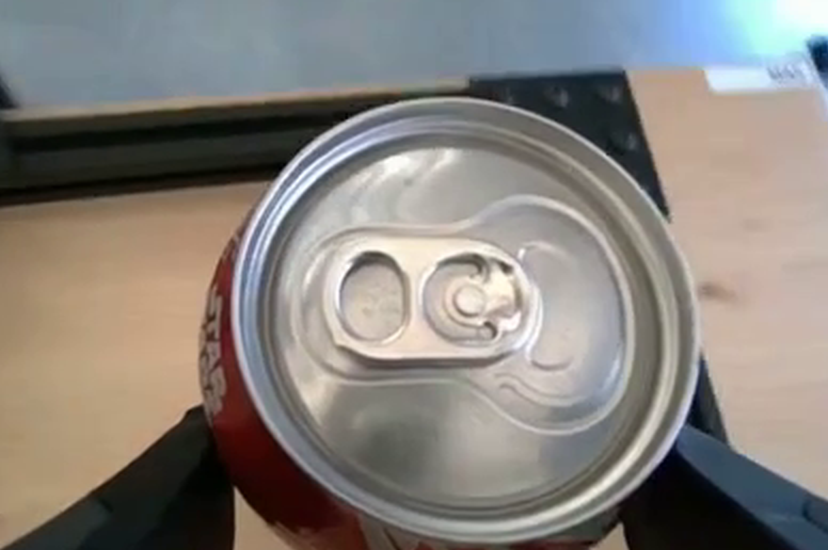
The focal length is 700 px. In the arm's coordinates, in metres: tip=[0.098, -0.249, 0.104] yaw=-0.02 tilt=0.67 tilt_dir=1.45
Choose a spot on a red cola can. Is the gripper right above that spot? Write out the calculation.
Red cola can: at (449, 327)
Going straight down, the gripper lands at: (431, 454)
Error right in the image: about -0.003 m
Error up in the image: about 0.011 m
Image right, in the arm's axes = (cos(yaw), sin(yaw)) = (cos(-0.02), sin(-0.02)) = (1.000, -0.020)
Image up, in the arm's axes = (-sin(yaw), cos(yaw)) = (0.020, 1.000)
Move = error right * image right + error up * image up = -0.003 * (1.000, -0.020) + 0.011 * (0.020, 1.000) = (-0.003, 0.011) m
Target = tip + move = (0.098, -0.249) + (-0.003, 0.011) = (0.095, -0.238) m
Distance to move = sqrt((-0.003)^2 + 0.011^2) = 0.011 m
Lined up (within 0.02 m)? 0.011 < 0.02, so yes
